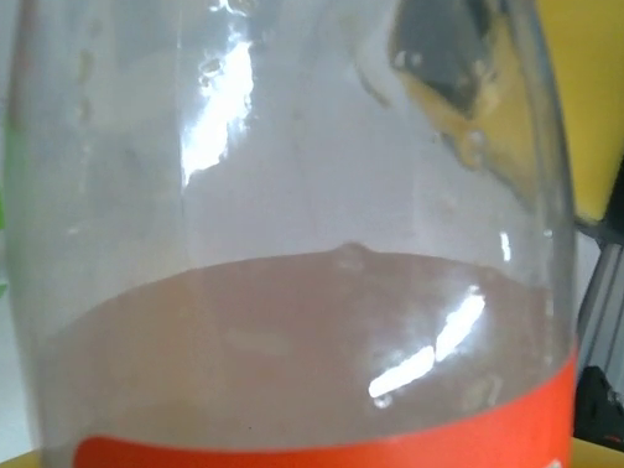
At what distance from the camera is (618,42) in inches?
3.91

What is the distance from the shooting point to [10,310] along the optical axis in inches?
6.77

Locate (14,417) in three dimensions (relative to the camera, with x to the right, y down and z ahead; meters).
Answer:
(-0.103, 0.064, 0.165)

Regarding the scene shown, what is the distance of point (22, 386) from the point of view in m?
0.169

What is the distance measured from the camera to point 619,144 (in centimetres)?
10.2

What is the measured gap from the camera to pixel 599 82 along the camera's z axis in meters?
0.102

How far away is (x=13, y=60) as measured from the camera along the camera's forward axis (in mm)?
196

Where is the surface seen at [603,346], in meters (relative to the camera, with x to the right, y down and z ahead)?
(0.279, 0.107, 0.455)

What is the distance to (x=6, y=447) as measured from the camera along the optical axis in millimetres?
161

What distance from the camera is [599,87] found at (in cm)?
10.2

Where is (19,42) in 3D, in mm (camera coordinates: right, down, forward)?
(-116, -76, 196)

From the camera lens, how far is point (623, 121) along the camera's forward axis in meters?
0.101
